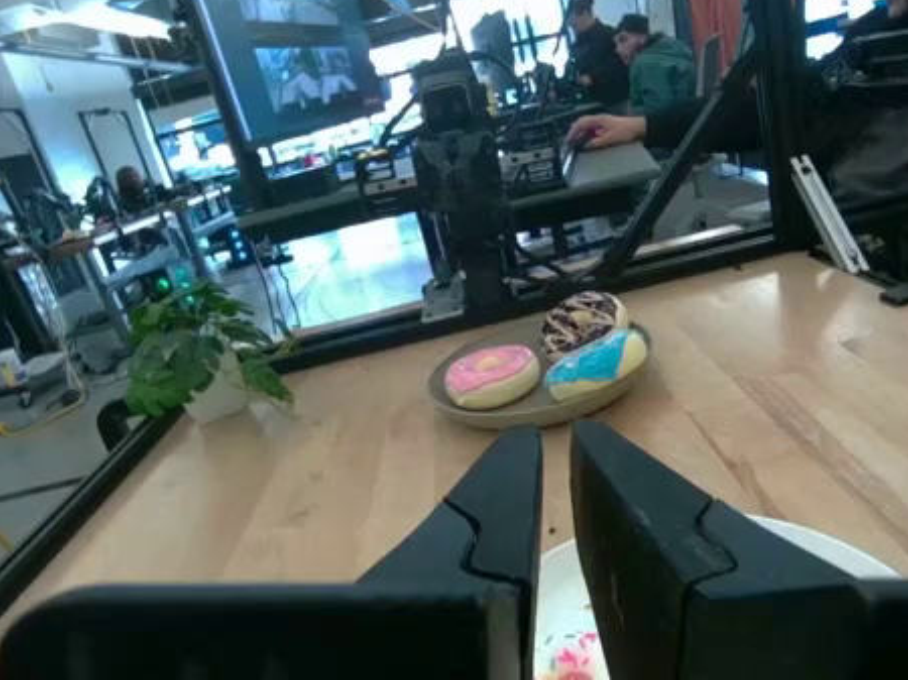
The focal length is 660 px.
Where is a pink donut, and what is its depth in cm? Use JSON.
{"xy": [493, 376], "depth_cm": 52.6}
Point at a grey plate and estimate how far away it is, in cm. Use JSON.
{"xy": [533, 410], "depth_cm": 48.5}
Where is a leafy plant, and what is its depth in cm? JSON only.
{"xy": [192, 325], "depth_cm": 64.3}
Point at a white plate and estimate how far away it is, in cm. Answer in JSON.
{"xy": [570, 652], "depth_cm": 29.2}
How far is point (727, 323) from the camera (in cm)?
59.3
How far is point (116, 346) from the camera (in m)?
3.616
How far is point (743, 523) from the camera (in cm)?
6.8
